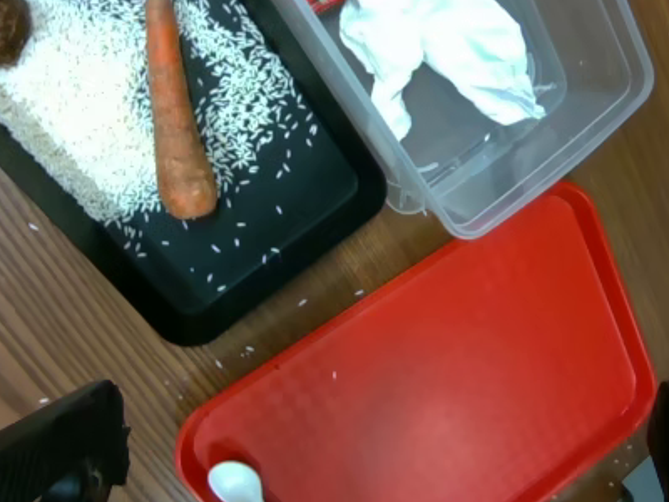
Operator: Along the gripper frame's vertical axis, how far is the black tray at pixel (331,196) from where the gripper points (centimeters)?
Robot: Down: 9.6 centimeters
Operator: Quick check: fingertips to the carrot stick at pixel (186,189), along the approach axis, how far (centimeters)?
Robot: ~24.4 centimeters
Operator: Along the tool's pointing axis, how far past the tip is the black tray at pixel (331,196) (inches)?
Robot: ~12.2 inches
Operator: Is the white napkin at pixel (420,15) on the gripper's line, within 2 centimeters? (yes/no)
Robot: No
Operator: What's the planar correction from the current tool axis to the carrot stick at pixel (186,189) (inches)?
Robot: Left: 5.1 inches, down: 2.5 inches
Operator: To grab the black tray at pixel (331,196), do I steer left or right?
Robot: Left
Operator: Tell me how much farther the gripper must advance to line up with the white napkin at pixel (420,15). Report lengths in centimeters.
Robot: ~32.7 centimeters
